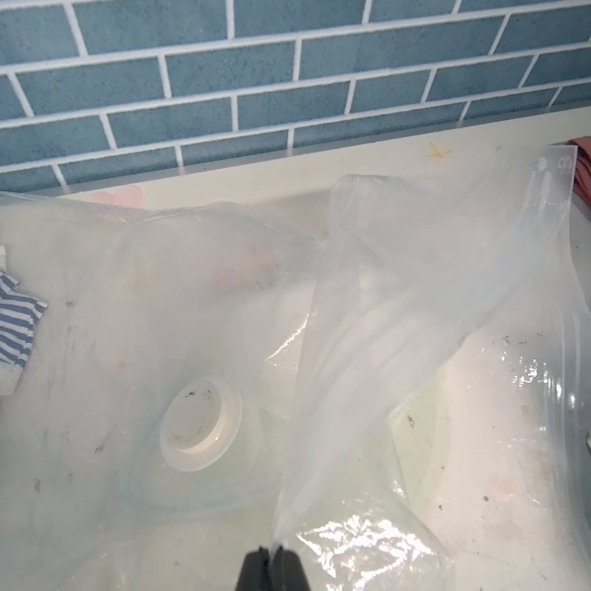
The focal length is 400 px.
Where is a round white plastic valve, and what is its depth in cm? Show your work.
Position in the image: (201, 422)
Edges: (172, 402), (227, 448)
Apparent size = √((227 − 172)² + (448 − 402)²) = 72 px
Actual size ≈ 4.9 cm
Distance = focal length × actual size / apparent size = 400 × 4.9 / 72 = 27.2 cm
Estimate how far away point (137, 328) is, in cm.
30.8
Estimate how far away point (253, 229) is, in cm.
36.0
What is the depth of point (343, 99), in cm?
40.7
